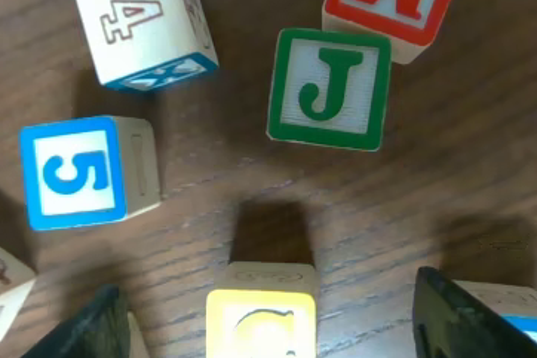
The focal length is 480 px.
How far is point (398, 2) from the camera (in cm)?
12.8
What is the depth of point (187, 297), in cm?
16.4
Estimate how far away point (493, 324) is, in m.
0.067
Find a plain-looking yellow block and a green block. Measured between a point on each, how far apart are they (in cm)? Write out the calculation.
Plain-looking yellow block: pixel (263, 297), depth ~ 12.9 cm
Green block: pixel (331, 64), depth ~ 12.7 cm
Difference in the image plane ~ 6.5 cm
Depth difference = 12.9 - 12.7 = 0.2 cm
Total distance = sqrt(difference in the image plane**2 + depth difference**2) = sqrt(6.5**2 + 0.2**2) = 6.5 cm
